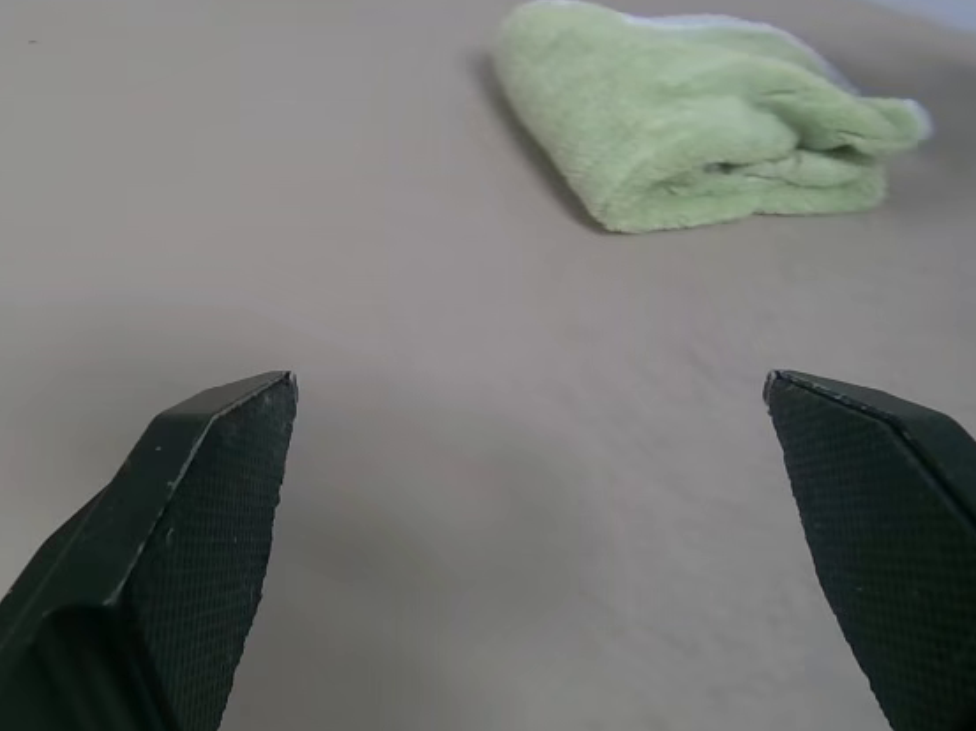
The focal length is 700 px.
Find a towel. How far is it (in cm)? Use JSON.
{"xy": [675, 120], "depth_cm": 25.2}
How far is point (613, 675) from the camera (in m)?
0.148
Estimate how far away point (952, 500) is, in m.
0.064
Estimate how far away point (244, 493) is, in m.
0.082
